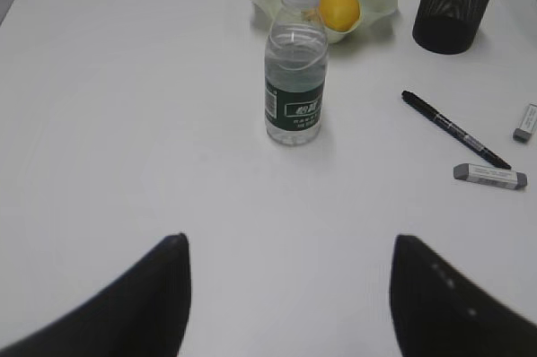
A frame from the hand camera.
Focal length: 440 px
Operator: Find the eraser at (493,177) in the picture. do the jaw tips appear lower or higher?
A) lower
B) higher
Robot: A
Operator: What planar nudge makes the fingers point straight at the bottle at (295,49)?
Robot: 1.0 cm right; 1.9 cm up
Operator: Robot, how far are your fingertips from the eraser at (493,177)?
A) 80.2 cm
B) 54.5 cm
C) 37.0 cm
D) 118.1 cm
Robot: C
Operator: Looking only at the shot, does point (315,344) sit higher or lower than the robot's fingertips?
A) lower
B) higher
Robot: A
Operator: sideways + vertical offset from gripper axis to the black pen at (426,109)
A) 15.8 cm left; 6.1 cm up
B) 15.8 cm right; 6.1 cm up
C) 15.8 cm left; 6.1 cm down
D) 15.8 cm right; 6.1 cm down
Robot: D
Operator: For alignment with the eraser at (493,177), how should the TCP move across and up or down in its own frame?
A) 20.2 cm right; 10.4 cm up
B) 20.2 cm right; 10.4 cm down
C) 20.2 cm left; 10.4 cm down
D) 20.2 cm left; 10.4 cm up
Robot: B
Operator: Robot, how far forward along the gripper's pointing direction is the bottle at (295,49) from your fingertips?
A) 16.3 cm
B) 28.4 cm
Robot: B
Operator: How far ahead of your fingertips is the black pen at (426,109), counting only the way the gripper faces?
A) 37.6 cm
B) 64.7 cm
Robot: A
